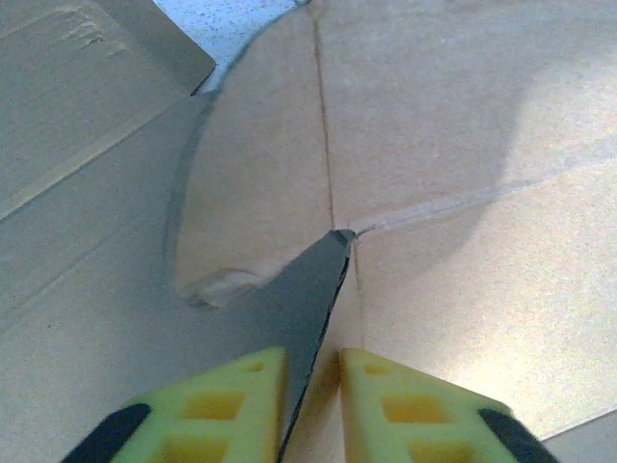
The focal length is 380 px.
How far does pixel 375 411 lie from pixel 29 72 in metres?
0.323

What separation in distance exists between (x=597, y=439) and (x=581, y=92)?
23.4 cm

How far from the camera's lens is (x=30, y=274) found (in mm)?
221

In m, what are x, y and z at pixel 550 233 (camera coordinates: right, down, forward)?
(0.156, 0.002, 0.238)

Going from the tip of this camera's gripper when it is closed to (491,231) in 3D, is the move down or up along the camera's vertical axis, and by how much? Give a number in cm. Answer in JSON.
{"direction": "up", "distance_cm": 3.4}

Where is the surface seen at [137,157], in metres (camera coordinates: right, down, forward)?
(-0.116, -0.050, 0.253)

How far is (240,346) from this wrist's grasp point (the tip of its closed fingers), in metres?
0.146

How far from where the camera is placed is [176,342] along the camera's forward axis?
0.732 feet

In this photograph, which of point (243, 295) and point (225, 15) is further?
point (225, 15)

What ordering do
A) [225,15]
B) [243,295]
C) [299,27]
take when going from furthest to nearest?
1. [225,15]
2. [299,27]
3. [243,295]

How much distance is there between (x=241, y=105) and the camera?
269 mm

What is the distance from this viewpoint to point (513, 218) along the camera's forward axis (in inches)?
9.52

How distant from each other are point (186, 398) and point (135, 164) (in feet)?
0.726

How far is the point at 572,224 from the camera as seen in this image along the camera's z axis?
0.241 m

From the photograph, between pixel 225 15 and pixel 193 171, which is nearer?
pixel 193 171

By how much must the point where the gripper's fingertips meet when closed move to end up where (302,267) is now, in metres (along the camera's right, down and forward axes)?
(-0.005, -0.010, 0.153)

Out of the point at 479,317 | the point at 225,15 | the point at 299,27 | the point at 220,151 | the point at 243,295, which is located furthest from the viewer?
the point at 225,15

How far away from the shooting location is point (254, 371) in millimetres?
79

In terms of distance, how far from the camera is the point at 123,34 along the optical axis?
0.284m

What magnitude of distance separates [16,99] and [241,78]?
0.507ft

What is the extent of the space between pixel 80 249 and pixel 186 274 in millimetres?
66

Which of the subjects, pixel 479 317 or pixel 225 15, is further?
pixel 225 15

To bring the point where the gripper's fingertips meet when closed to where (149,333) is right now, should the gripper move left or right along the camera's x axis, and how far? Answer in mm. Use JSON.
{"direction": "left", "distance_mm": 95}

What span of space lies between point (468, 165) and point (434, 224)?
51 millimetres

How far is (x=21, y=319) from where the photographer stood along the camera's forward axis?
0.700 feet

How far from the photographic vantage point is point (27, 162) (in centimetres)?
24.2

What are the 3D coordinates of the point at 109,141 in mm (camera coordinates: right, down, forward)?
(-136, -61, 254)
